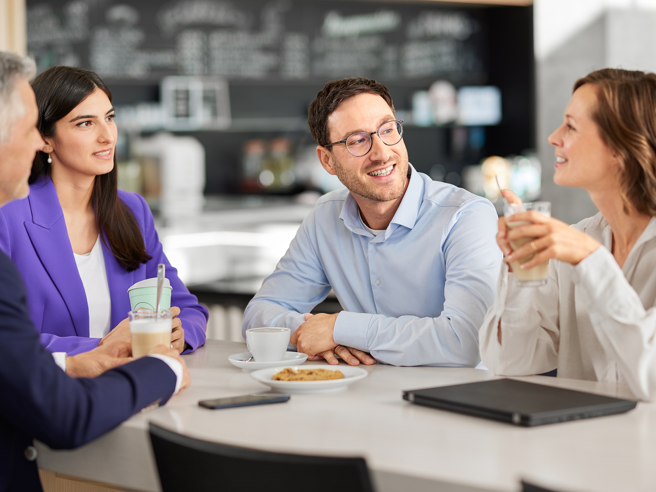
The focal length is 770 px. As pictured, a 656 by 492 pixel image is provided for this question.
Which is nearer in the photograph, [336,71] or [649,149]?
[649,149]

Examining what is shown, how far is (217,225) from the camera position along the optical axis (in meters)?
4.76

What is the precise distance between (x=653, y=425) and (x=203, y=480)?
27.1 inches

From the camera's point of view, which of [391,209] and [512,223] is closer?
[512,223]

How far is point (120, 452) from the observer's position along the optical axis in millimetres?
1234

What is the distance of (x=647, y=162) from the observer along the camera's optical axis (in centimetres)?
147

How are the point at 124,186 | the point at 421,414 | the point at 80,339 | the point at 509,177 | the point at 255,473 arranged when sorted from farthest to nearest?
the point at 509,177 → the point at 124,186 → the point at 80,339 → the point at 421,414 → the point at 255,473

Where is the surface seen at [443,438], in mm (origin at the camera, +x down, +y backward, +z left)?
(283, -1130, -171)

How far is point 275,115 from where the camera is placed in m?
6.44

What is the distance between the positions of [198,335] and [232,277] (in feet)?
8.98

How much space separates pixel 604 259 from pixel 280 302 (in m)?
0.99

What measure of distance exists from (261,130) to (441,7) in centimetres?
222

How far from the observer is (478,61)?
7375 mm

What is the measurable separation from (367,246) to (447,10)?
5.74 m

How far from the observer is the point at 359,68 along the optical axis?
686 cm

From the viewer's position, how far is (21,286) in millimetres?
1148

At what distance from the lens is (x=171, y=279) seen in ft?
6.86

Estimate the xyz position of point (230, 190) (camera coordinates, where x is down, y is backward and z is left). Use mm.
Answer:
(-456, -6289, 798)

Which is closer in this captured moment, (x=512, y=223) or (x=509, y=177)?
(x=512, y=223)

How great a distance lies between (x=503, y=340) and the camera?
1552 millimetres

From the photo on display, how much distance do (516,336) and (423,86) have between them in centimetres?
588

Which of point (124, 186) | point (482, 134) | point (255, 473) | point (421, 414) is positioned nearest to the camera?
point (255, 473)

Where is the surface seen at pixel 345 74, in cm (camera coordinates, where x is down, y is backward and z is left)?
(-152, -677, -16)
